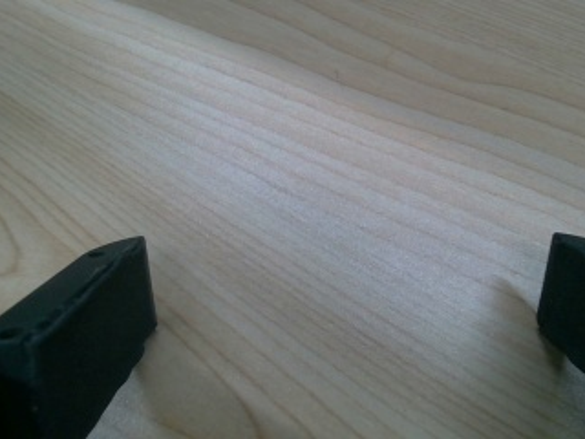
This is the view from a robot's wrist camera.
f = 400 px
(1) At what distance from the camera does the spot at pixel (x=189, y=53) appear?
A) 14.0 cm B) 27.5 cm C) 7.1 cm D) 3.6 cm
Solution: A
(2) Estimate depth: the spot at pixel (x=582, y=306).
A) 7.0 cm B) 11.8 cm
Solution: A
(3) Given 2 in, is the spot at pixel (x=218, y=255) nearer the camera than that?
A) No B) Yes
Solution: A
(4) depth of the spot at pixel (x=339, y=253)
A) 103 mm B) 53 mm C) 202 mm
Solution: A
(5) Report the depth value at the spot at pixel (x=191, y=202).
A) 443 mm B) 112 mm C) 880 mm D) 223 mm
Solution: B
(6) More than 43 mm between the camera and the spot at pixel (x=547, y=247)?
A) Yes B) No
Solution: A
